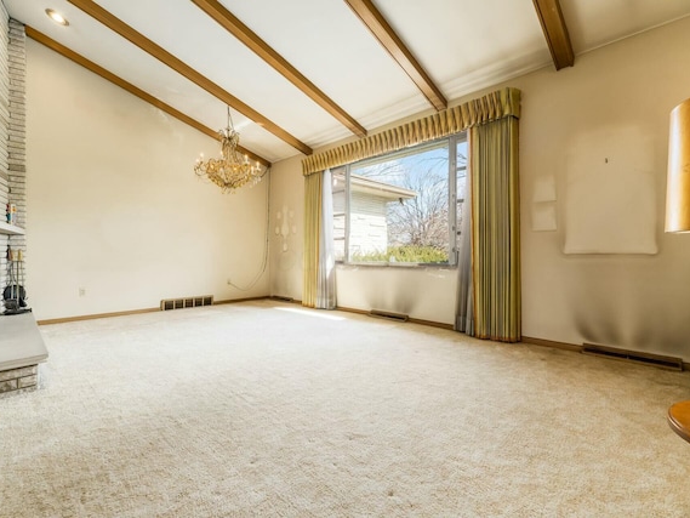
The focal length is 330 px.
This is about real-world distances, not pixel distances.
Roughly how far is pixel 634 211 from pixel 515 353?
161 centimetres

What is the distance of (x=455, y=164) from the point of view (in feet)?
13.4

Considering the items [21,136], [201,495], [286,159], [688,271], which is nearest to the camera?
[201,495]

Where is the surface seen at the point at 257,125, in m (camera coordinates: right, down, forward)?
(-1.47, -2.25, 5.58)

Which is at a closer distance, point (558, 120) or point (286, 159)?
point (558, 120)

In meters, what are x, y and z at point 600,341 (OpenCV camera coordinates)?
(2.38, 0.77, 2.99)

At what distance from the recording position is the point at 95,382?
96.6 inches

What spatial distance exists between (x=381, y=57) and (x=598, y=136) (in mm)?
2346

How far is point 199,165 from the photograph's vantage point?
14.7 ft

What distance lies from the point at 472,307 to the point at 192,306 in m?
4.68

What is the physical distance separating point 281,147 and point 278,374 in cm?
468

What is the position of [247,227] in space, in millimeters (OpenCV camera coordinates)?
(-1935, -631, 6613)

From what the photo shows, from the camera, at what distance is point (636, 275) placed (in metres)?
2.80

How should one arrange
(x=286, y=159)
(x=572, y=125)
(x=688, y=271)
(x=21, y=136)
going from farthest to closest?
(x=286, y=159), (x=21, y=136), (x=572, y=125), (x=688, y=271)

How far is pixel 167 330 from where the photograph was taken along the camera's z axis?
4.07 metres

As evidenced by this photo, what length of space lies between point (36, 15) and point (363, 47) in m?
3.95

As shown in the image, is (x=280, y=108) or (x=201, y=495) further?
(x=280, y=108)

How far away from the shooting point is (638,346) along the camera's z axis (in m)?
2.80

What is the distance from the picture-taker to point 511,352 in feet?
10.2

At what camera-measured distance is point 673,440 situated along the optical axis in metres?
1.59

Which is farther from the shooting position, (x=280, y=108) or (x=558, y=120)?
(x=280, y=108)

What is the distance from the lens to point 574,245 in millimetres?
3108

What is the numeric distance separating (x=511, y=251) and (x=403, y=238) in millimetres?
1621
